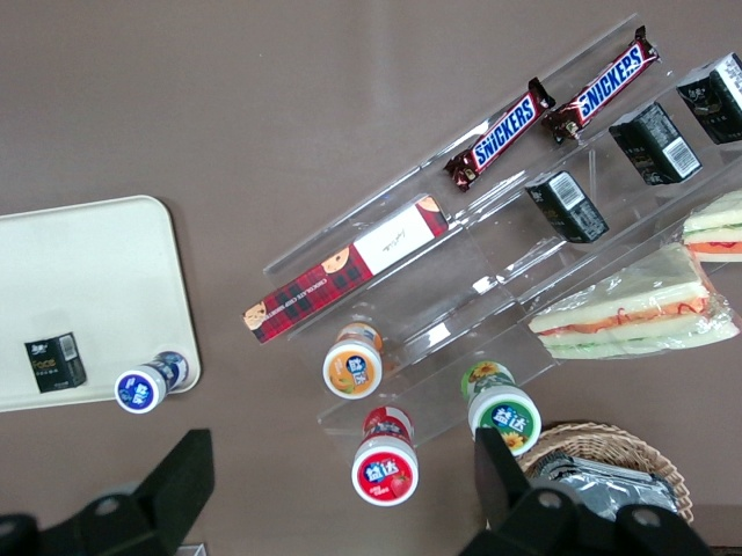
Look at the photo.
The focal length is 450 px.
1. If you edit the photo so the sandwich near (655, 306) and the white label near (387, 243) trade places, would the white label near (387, 243) then be on the right or left of the sandwich near (655, 306)?
right
2. Starting from the centre of the picture, which direction leads away from the sandwich near (655, 306), left or right?
left
